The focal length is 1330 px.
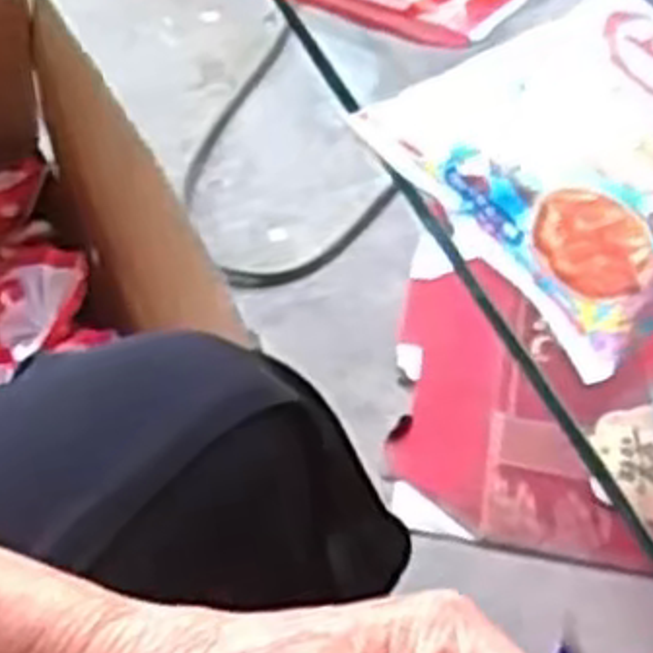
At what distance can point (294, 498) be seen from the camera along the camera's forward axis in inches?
15.55

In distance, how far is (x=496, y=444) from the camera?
956 millimetres

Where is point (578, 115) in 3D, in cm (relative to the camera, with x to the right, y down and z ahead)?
(7.4, -6.3, 42.2)

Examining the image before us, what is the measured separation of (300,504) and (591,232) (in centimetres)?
11.7

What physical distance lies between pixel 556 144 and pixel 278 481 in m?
0.133

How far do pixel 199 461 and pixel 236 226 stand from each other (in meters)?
0.699

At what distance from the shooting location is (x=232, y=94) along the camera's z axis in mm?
1131

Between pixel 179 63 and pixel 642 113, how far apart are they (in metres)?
0.788

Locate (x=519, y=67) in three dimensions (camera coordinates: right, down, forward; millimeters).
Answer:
(60, -81, 440)

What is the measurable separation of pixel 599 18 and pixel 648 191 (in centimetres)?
6.8

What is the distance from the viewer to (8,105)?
0.786 m

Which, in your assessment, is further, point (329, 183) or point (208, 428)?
point (329, 183)

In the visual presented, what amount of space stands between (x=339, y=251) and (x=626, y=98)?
2.046ft

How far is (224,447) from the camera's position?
37.3 cm

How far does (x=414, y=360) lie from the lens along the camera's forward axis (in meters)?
0.991

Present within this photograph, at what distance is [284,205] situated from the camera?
107.2 cm

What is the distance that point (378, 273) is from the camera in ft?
3.382

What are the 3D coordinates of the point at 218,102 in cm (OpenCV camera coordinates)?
(-9.2, -18.8, 113.1)

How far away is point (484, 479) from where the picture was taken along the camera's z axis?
0.956 meters
